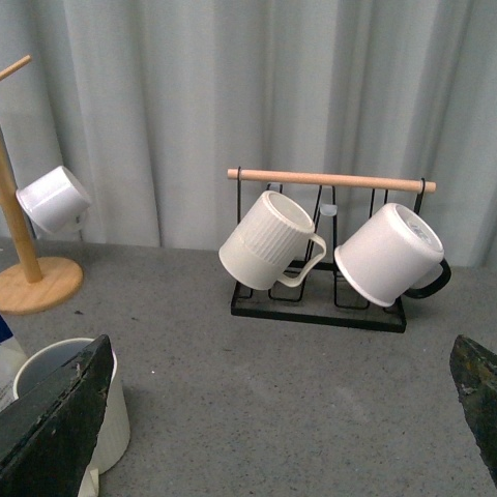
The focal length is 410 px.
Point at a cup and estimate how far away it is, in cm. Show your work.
Pixel: (274, 232)
Opposite edges: (245, 285), (304, 210)
Size in pixels = sqrt((304 - 245)**2 + (285 - 210)**2) = 95 px
Actual size ~ 11.4 cm
Depth = focal length * actual size / size in pixels = 410 * 11.4 / 95 = 49.2 cm
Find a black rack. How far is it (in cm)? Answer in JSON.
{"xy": [325, 299], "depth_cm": 56.5}
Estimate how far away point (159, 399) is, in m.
0.43
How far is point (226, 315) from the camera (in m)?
0.54
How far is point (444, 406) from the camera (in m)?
0.42
